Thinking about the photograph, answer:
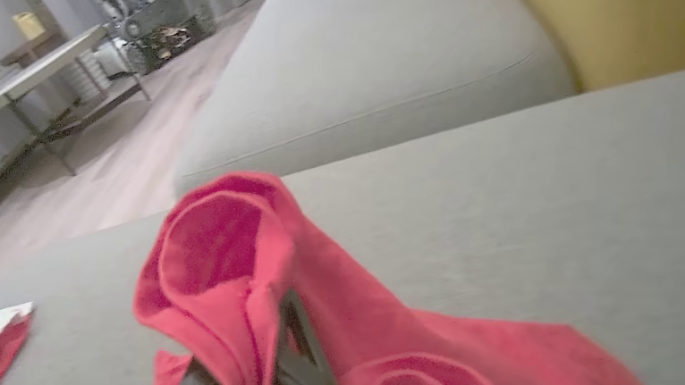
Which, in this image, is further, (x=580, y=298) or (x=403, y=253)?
(x=403, y=253)

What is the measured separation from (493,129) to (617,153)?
0.329 ft

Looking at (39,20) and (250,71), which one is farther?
(39,20)

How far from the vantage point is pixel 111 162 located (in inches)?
75.96

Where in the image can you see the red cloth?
(252, 301)

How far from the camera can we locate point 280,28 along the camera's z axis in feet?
3.146

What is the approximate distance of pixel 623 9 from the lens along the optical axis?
19.70 inches

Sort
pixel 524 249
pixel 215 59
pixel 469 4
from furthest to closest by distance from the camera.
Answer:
pixel 215 59 → pixel 469 4 → pixel 524 249

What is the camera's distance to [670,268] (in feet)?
0.776

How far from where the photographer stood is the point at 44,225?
64.51 inches

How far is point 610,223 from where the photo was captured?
10.60 inches

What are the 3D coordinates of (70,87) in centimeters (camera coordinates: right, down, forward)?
(-202.2, -81.5, 312.9)

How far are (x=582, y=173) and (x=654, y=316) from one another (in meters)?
0.115

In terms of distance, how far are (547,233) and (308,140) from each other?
1.254 feet

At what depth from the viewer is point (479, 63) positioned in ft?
1.914

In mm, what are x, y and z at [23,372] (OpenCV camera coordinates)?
(-284, 158, 331)

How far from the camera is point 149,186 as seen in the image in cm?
154.1

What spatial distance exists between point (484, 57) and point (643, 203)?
1.159 feet
